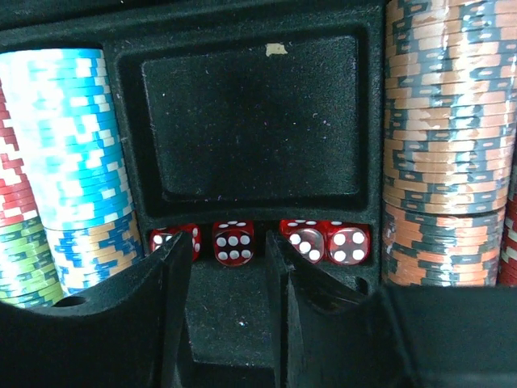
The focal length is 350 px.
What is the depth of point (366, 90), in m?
0.128
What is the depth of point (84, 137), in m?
0.132
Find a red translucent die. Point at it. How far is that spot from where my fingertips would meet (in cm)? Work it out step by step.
Where the fingertips would meet: at (226, 239), depth ≈ 14.9 cm
Red translucent die: at (347, 236), depth ≈ 14.1 cm
Forward = object depth - fingertip depth = 14.1 - 14.9 = -0.8 cm
Right of the fingertips ≈ 4.9 cm
Down from the fingertips ≈ -0.2 cm
Total distance = √(forward² + right² + down²) = √((-0.8)² + 4.9² + (-0.2)²) = 5.0 cm
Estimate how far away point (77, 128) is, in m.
0.130
